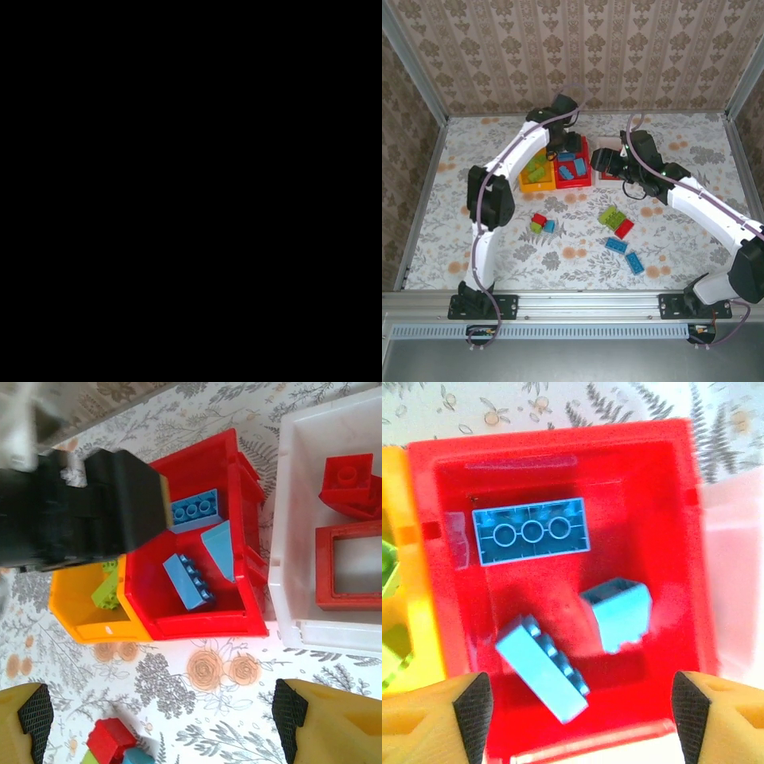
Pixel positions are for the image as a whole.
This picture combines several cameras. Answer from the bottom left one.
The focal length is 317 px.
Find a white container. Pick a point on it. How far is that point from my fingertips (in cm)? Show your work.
Where the fingertips would meet: at (162, 695), depth ≈ 9.3 cm
White container: at (285, 527), depth ≈ 22.9 cm
Forward = object depth - fingertip depth = 22.9 - 9.3 = 13.6 cm
Right of the fingertips ≈ 9.1 cm
Down from the fingertips ≈ -7.0 cm
Total distance = sqrt(forward^2 + right^2 + down^2) = sqrt(13.6^2 + 9.1^2 + (-7.0)^2) = 17.8 cm
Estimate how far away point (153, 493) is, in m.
0.197
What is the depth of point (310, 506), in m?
0.271
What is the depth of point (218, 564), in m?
0.308
